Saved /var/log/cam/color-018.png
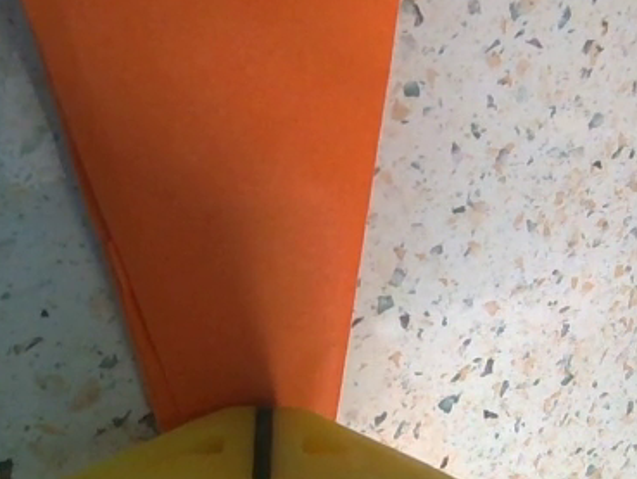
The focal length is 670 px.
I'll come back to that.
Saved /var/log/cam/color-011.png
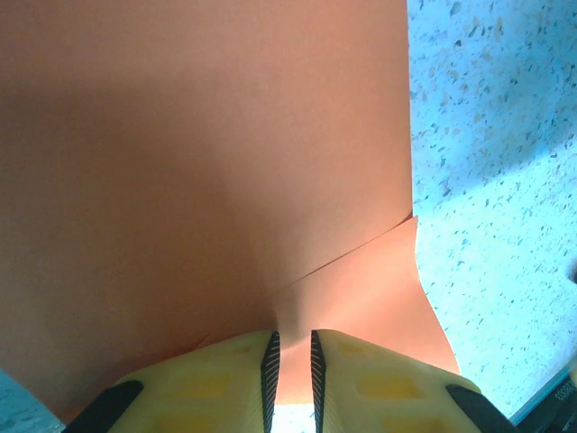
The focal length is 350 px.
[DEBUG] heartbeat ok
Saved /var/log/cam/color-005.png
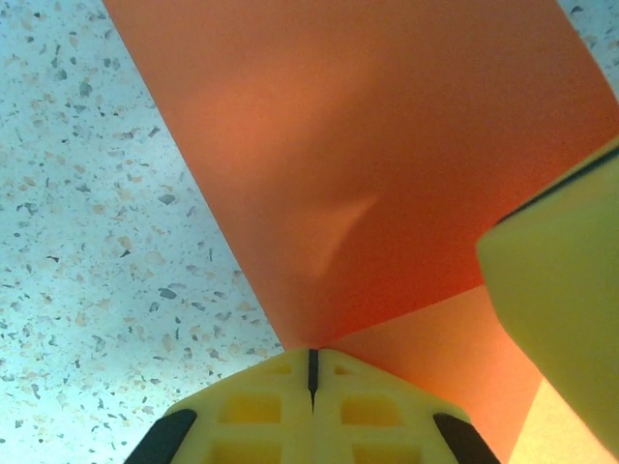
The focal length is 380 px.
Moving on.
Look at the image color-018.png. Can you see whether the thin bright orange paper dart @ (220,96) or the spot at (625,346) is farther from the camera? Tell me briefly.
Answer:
The spot at (625,346), it's more distant.
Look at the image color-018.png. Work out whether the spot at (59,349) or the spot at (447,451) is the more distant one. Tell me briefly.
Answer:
I think the spot at (447,451).
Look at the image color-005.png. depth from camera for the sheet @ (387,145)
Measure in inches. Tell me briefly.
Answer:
Roughly 3.6 in from the viewpoint.
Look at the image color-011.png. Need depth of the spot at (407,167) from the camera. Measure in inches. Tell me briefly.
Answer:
Around 3.7 in.
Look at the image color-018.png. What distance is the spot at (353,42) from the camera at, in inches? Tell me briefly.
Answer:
It's roughly 3.2 in from the lens.
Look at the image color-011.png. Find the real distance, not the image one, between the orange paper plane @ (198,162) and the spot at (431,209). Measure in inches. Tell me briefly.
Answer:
About 3.0 in apart.
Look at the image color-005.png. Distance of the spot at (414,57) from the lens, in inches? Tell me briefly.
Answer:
It's about 3.4 in away.
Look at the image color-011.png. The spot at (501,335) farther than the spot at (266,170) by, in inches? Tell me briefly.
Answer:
Looks like 4.5 in.
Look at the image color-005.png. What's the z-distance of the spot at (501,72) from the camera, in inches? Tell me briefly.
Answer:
It's roughly 3.4 in from the lens.
